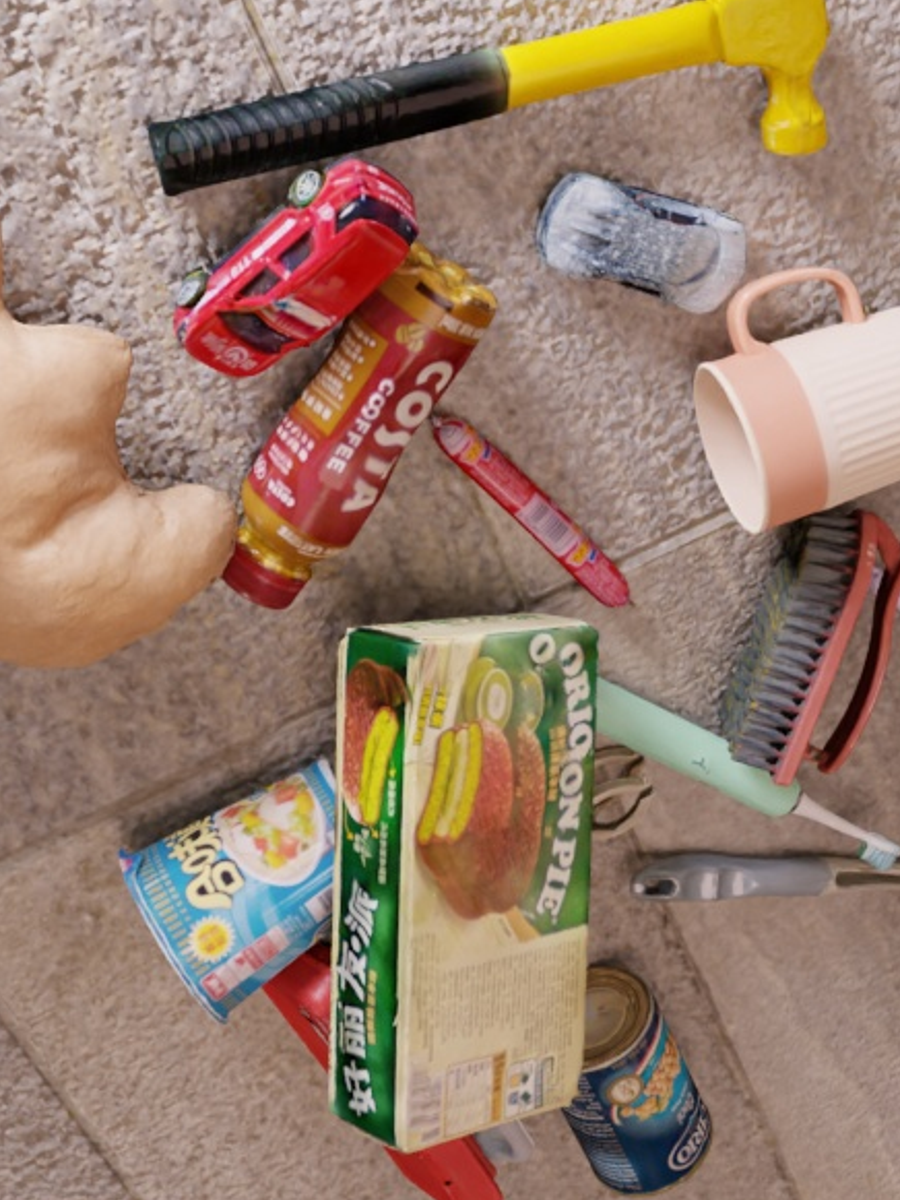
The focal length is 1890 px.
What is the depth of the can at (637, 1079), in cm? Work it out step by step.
Edge pixels: (588, 967), (685, 1176)
Physical size ≈ 12.9 cm
Size in pixels = √((685 - 588)² + (1176 - 967)²) = 230 px
Distance = focal length × physical size / size in pixels = 1890 × 12.9 / 230 = 106.0 cm
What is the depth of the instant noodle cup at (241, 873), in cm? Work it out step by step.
Edge pixels: (124, 880), (335, 778)
Physical size ≈ 11.5 cm
Size in pixels = √((335 - 124)² + (880 - 778)²) = 234 px
Distance = focal length × physical size / size in pixels = 1890 × 11.5 / 234 = 92.9 cm
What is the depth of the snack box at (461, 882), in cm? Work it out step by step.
Edge pixels: (471, 617), (457, 1138)
Physical size ≈ 24.8 cm
Size in pixels = √((471 - 457)² + (1138 - 617)²) = 521 px
Distance = focal length × physical size / size in pixels = 1890 × 24.8 / 521 = 90.0 cm
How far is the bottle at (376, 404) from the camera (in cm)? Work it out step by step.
Edge pixels: (458, 267), (239, 594)
Physical size ≈ 17.7 cm
Size in pixels = √((458 - 239)² + (594 - 267)²) = 394 px
Distance = focal length × physical size / size in pixels = 1890 × 17.7 / 394 = 84.9 cm
